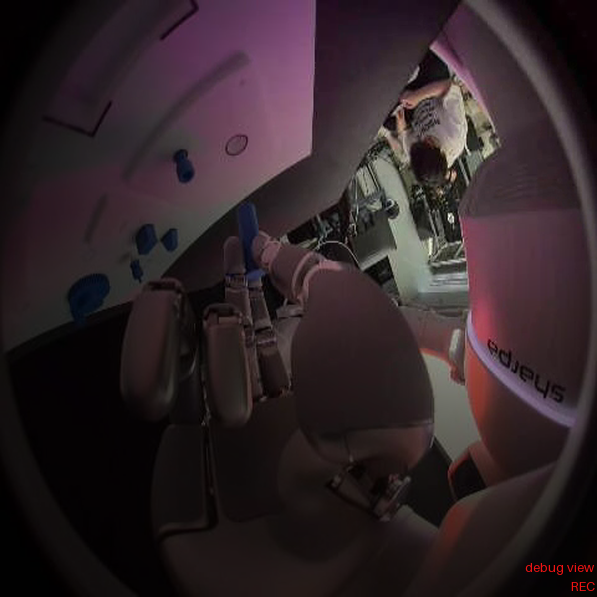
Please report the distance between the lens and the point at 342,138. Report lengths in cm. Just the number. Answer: 21.1
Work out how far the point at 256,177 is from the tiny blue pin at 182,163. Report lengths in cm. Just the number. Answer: 12.1
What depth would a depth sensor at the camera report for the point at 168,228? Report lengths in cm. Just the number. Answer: 15.8
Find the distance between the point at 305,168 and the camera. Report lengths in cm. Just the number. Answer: 24.9
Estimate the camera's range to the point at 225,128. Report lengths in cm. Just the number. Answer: 10.1
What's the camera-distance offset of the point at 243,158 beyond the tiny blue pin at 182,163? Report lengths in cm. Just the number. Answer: 5.6
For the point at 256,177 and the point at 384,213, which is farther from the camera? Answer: point at 384,213
